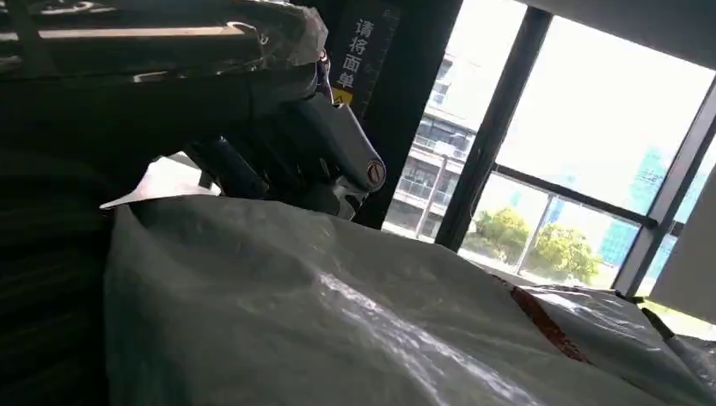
The depth of the surface at column 388, row 79 is 323 millimetres.
The surface at column 373, row 116 sits 327 millimetres from the camera.
The camera is separated from the surface at column 420, row 64 by 321 millimetres.
In camera coordinates, the surface at column 413, row 33 has a depth of 317 millimetres.
The surface at column 413, row 33 lies at a distance from the surface at column 388, row 79 of about 44 millimetres.
A string stretched from the surface at column 420, row 64 to the surface at column 373, row 116 would measure 61 millimetres.
